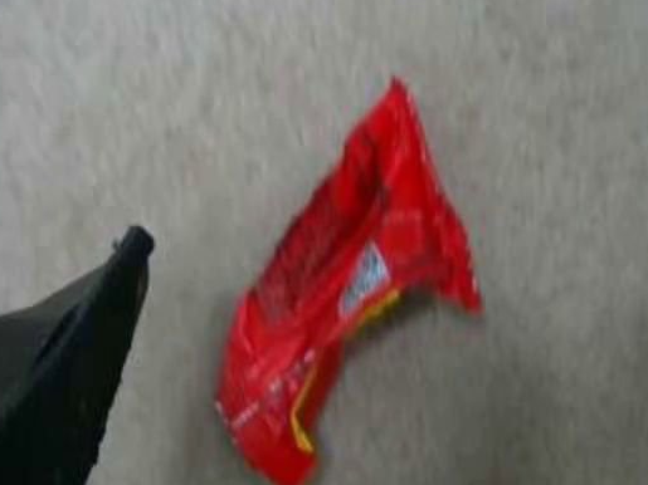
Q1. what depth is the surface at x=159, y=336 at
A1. ~15.0 centimeters

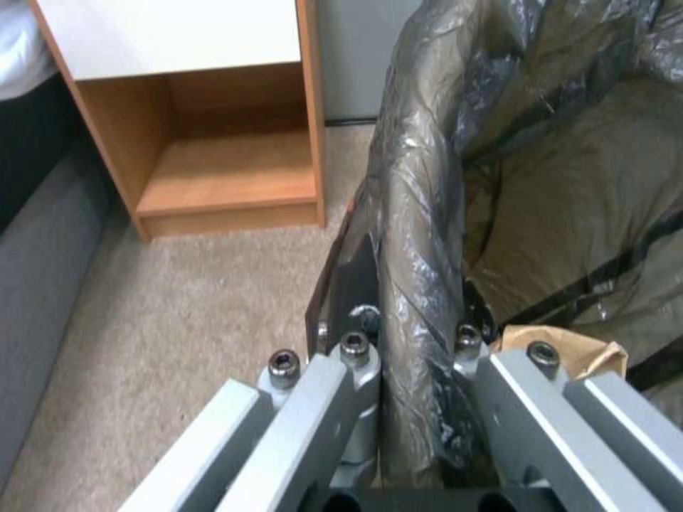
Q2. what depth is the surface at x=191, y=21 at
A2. ~48.3 centimeters

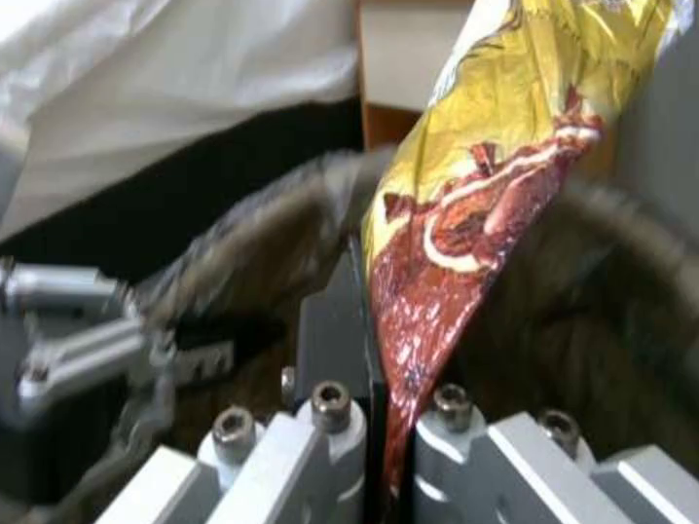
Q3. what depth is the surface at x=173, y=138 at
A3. ~67.4 centimeters

